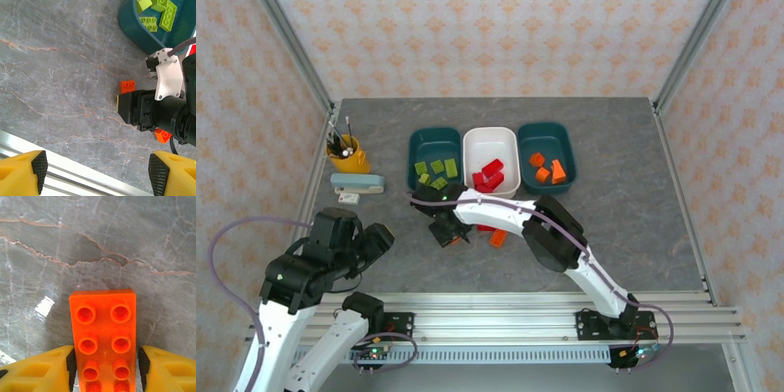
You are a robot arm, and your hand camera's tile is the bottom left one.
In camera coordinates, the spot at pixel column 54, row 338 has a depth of 93 mm.
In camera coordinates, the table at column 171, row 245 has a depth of 76 mm.
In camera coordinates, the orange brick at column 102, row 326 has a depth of 78 mm.
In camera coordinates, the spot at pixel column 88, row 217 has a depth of 75 mm.
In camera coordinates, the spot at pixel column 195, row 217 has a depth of 72 mm.
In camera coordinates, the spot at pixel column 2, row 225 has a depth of 78 mm.
